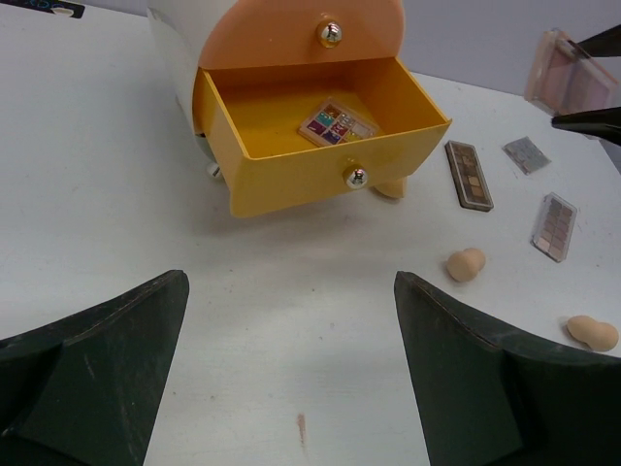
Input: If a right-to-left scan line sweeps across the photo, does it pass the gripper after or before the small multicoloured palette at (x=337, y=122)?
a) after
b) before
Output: a)
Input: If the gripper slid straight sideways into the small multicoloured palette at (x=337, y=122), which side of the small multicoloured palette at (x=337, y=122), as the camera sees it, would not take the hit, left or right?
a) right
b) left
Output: a)
